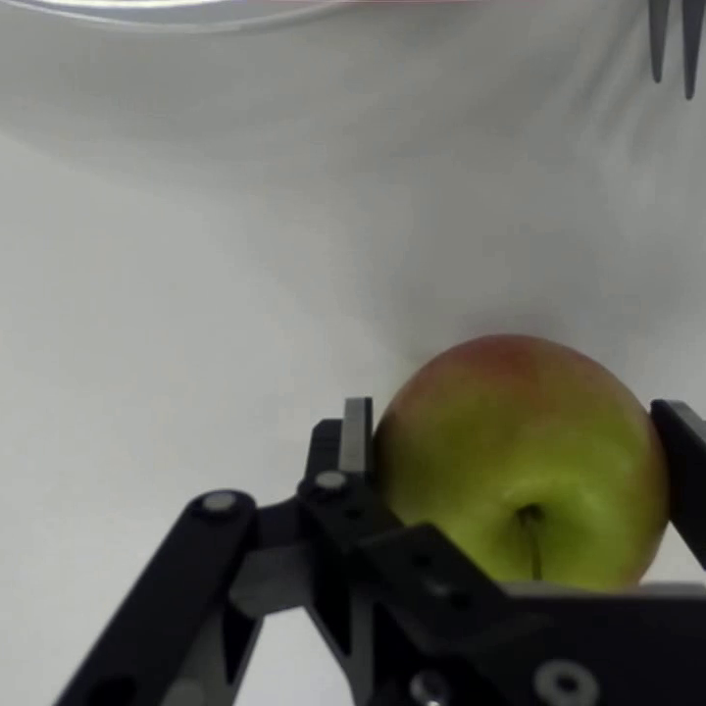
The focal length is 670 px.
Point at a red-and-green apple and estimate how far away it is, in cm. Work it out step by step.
Location: (511, 430)
Edges: (406, 383), (660, 543)
Size in the image = √((660 − 406)² + (543 − 383)²) = 300 px
Actual size ≈ 6.4 cm
Depth = focal length × actual size / size in the image = 670 × 6.4 / 300 = 14.3 cm
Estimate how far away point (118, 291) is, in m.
0.184
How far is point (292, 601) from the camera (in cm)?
11.7
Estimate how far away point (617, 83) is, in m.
0.171
